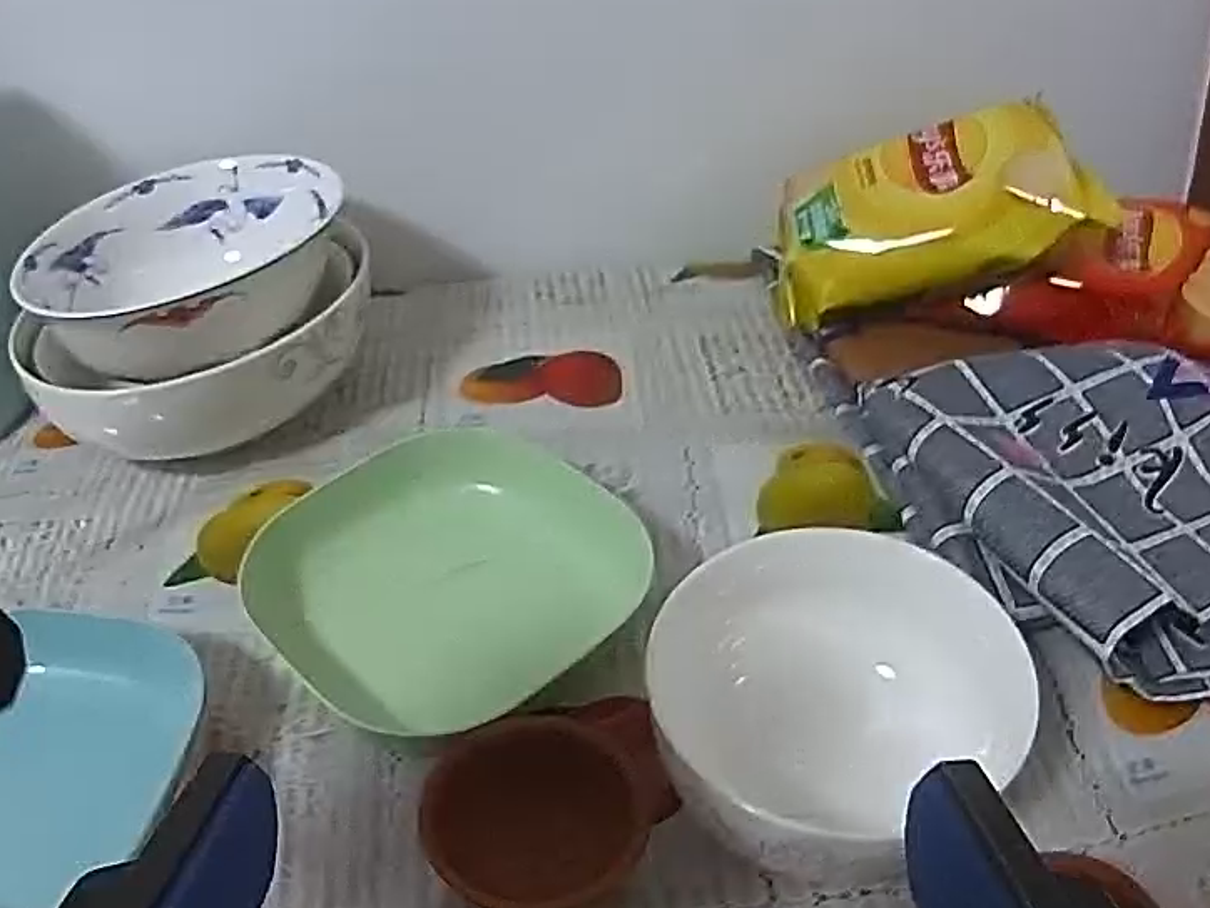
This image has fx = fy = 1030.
> More than 2.7 inches wide: is that true of the green plate? Reply YES or NO.
YES
> Estimate depth: the white bowl at (x=818, y=664).
14 inches
> depth of the green plate
16 inches
